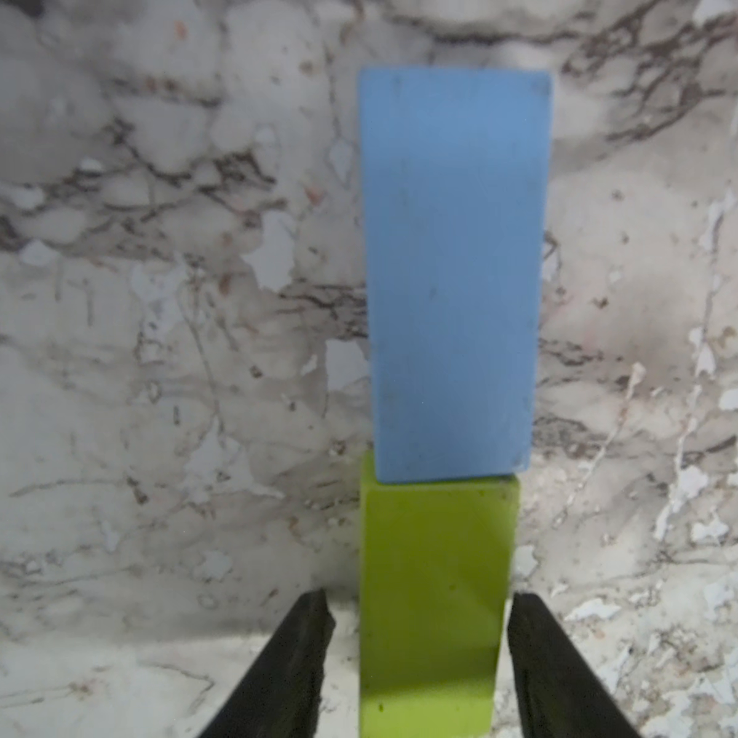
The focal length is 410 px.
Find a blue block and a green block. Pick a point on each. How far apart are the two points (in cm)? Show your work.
Blue block: pixel (448, 349), depth ≈ 6.8 cm
Green block: pixel (439, 529), depth ≈ 7.6 cm
Offset in the image plane ≈ 3.0 cm
Depth offset = 7.6 − 6.8 = 0.8 cm
Total distance = √(offset in the image plane² + depth offset²) = √(3.0² + 0.8²) = 3.1 cm
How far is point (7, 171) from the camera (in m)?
0.07
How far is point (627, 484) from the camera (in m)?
0.10
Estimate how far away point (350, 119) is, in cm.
7.2
